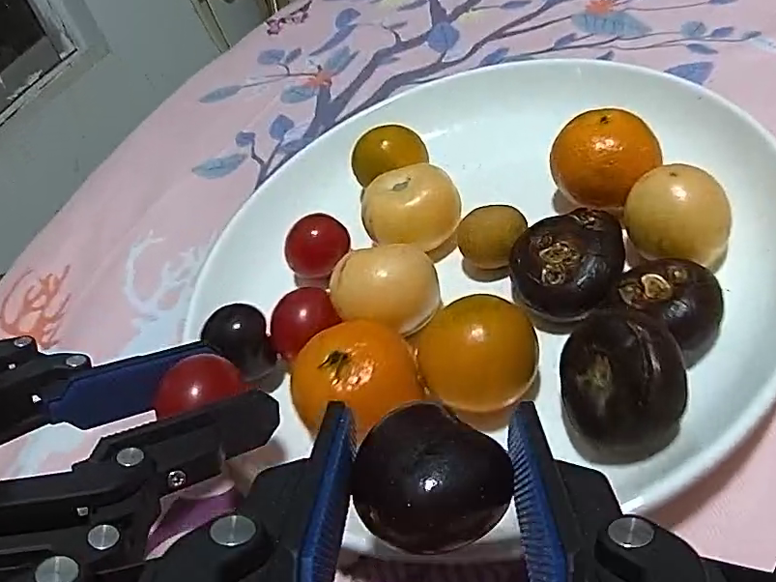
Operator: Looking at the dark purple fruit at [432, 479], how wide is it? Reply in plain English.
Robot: It's about 3.0 cm across.
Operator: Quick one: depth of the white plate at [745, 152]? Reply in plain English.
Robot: I'd say 22.1 cm.
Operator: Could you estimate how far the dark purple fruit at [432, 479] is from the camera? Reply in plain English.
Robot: 10.5 cm.
